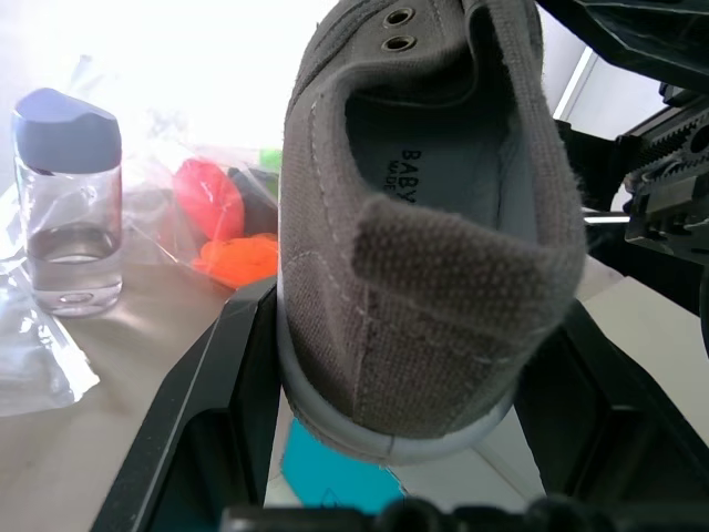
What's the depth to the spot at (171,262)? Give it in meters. 0.355 m
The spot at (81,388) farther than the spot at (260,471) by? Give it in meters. 0.201 m
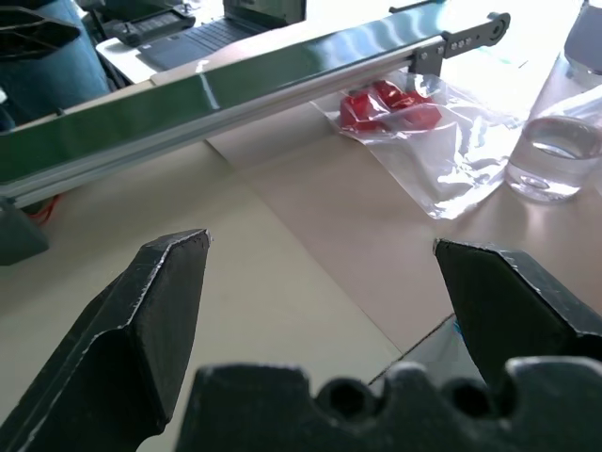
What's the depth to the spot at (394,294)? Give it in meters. 0.264 m
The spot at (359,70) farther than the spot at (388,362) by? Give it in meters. 0.149 m
